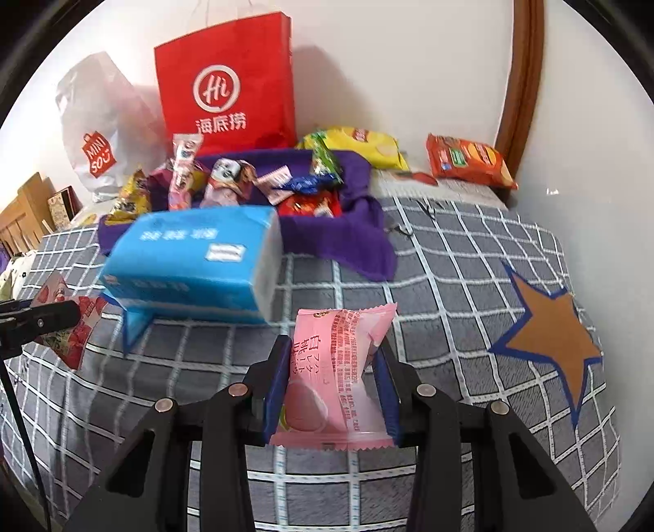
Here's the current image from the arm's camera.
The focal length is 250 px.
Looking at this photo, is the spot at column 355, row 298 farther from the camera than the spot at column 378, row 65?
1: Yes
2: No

2

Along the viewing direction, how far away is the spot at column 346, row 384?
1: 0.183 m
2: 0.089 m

2

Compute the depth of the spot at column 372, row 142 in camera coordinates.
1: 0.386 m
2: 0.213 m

1

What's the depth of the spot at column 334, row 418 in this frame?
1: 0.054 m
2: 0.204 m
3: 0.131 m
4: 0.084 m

4

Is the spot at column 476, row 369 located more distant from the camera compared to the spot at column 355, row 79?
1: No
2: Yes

1

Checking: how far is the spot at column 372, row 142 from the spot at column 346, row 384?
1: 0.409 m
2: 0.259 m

1

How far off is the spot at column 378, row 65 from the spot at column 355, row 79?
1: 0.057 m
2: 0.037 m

1

